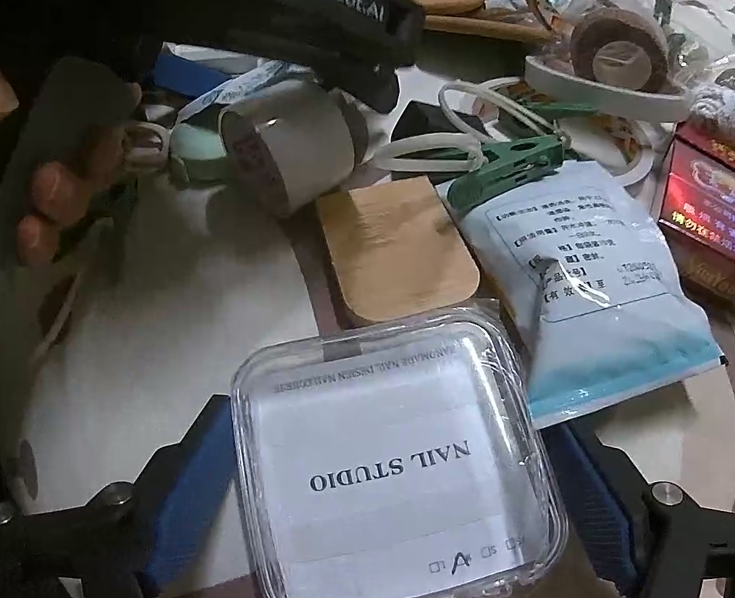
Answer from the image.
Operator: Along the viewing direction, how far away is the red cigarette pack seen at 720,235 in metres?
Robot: Approximately 0.117 m.
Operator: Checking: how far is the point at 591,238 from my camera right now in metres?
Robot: Approximately 0.120 m.
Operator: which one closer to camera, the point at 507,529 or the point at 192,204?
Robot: The point at 507,529.
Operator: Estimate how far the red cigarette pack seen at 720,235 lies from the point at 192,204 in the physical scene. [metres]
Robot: Approximately 0.194 m.
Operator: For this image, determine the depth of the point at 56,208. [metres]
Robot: Approximately 0.093 m.
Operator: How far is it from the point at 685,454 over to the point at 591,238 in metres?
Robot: Approximately 0.071 m.
